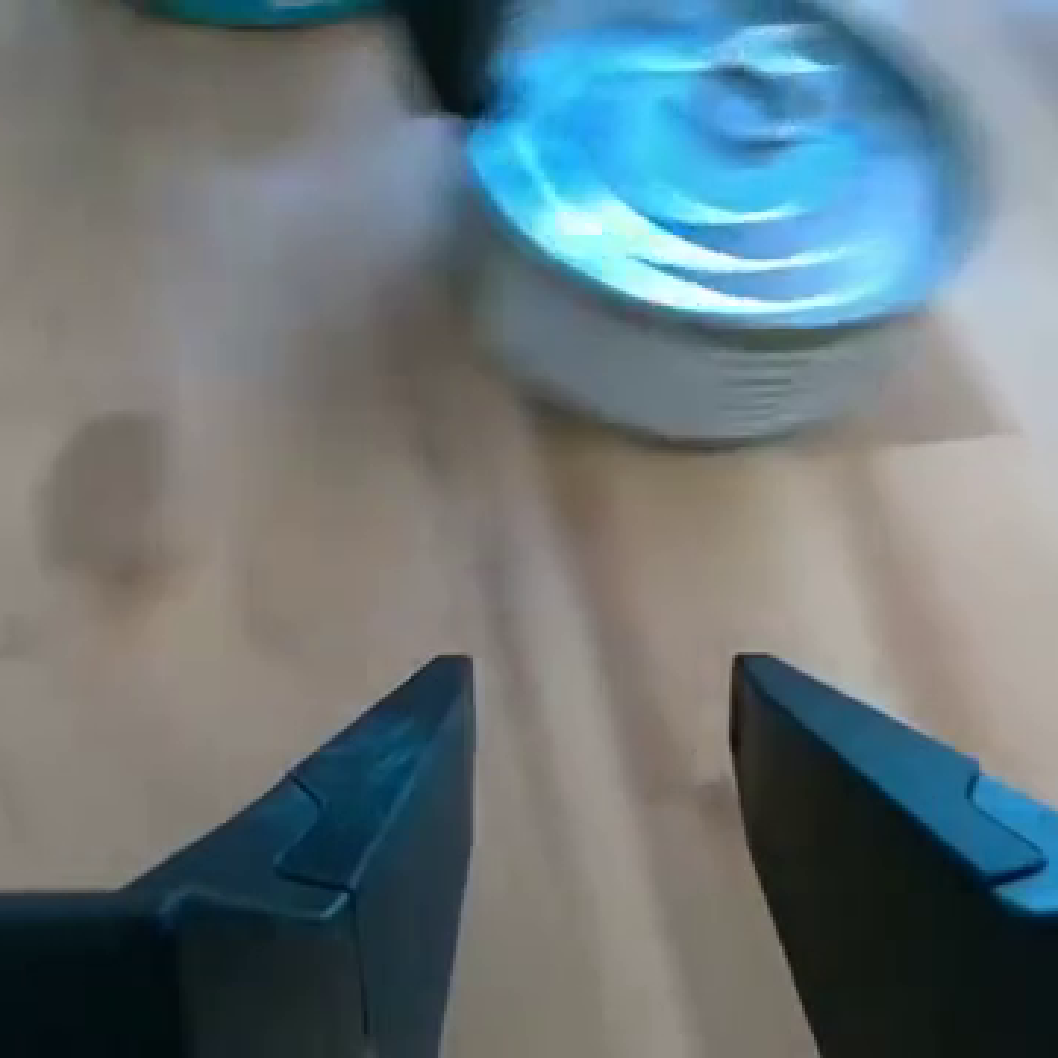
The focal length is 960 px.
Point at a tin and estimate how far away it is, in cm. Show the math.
Pixel: (706, 218)
Opposite edges: (492, 221), (974, 221)
Size in the image = 974 - 492 = 482 px
True size ≈ 7.4 cm
Depth = focal length · true size / size in the image = 960 · 7.4 / 482 = 14.7 cm
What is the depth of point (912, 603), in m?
0.152
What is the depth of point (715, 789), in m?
0.133
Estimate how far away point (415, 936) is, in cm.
7.5
